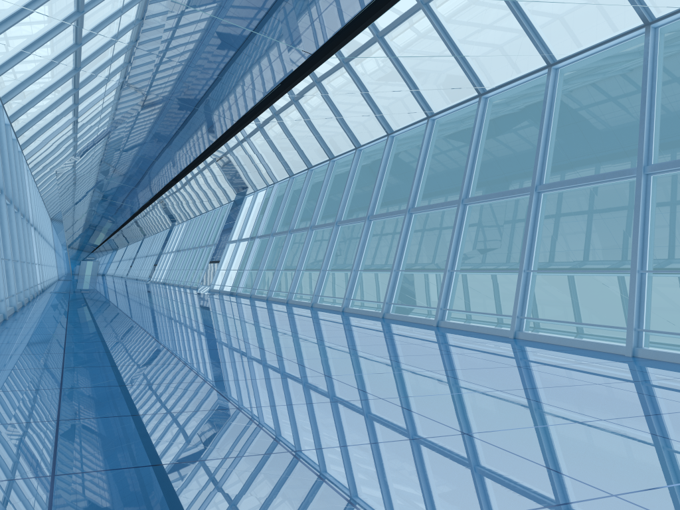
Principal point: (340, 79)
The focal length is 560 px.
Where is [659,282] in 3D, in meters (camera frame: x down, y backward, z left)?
(17.60, -48.80, -27.70)

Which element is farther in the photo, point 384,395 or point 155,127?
point 155,127

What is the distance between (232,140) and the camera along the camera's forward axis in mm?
12474

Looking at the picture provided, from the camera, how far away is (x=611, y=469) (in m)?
2.52

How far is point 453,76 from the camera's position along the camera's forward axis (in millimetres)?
9785

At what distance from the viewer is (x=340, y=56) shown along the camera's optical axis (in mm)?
7552

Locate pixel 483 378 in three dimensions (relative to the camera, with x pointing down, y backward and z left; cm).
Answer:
(254, -478, -122)

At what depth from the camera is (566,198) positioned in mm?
48687

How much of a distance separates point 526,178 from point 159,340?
44990mm

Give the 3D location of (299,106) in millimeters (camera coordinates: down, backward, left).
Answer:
(486, -10204, 729)

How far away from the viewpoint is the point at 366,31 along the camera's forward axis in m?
6.74

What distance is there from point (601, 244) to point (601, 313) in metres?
5.64

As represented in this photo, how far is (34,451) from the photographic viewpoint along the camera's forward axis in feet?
8.39

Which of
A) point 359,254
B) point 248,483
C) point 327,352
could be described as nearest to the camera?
point 248,483

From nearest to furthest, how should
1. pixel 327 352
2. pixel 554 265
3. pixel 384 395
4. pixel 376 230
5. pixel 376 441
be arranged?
pixel 376 441
pixel 384 395
pixel 327 352
pixel 376 230
pixel 554 265

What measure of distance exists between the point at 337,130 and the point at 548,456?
35.2 ft

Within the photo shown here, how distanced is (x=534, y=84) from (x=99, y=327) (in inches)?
1929

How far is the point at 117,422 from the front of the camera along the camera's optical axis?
310 cm

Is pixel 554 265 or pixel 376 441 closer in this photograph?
pixel 376 441

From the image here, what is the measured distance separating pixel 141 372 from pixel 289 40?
4.02 metres

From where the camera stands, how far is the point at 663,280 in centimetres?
4897

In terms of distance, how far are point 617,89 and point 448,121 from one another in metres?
19.6

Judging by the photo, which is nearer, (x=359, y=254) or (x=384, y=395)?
(x=384, y=395)
